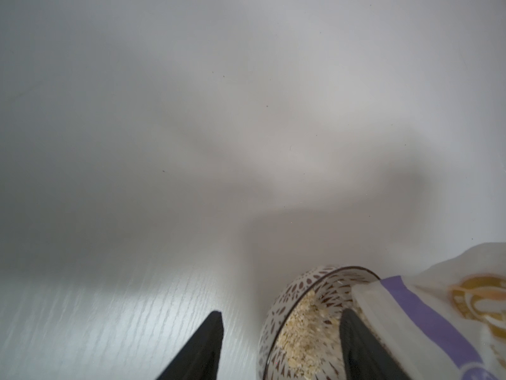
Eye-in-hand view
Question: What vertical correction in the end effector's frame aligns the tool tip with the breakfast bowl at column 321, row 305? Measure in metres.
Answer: 0.05 m down

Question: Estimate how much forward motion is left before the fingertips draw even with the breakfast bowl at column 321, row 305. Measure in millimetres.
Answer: About 43 mm

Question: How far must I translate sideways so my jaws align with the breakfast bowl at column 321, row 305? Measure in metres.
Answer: 0.03 m right

